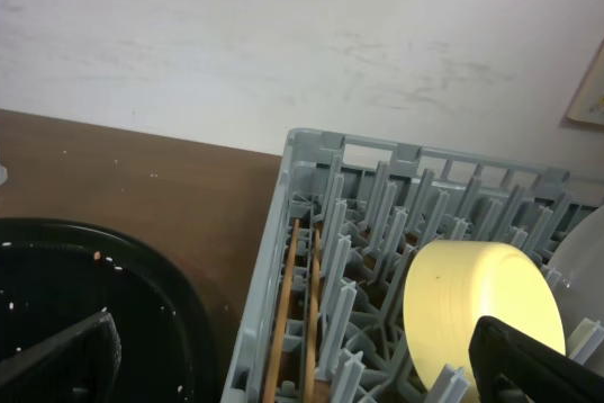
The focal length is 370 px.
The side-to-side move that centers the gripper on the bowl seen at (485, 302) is 4.5 inches to the right.
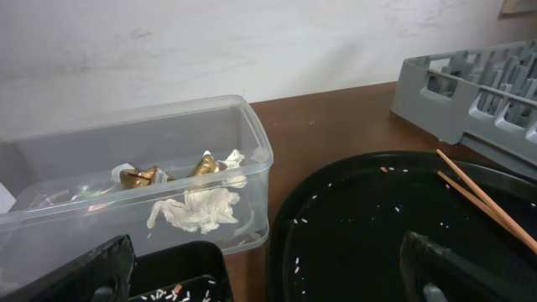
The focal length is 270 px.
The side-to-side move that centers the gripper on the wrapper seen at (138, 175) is 6.6 inches to the left.
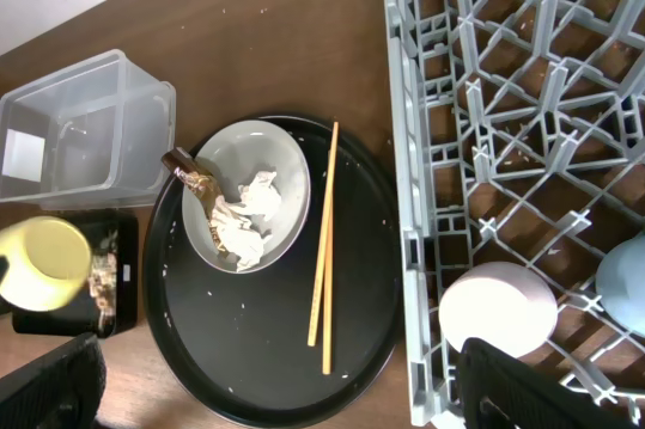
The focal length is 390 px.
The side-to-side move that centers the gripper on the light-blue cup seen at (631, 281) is 8.8 inches to the right.
